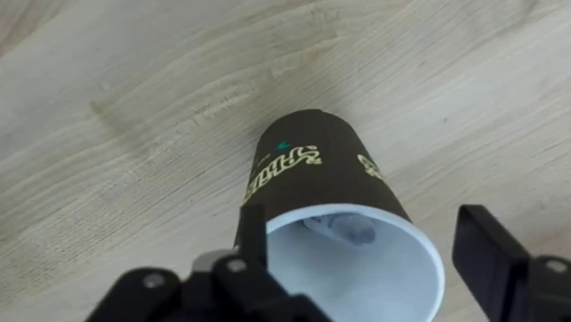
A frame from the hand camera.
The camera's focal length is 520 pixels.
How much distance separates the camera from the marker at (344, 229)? 10.1 in, roughly.
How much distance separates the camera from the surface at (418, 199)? 12.4 in, roughly.
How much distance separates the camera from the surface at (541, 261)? 5.0 in, roughly.
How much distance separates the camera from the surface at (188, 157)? 11.6 in, roughly.
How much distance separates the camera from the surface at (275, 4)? 9.9 in, roughly.
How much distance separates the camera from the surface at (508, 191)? 12.4 in, roughly.
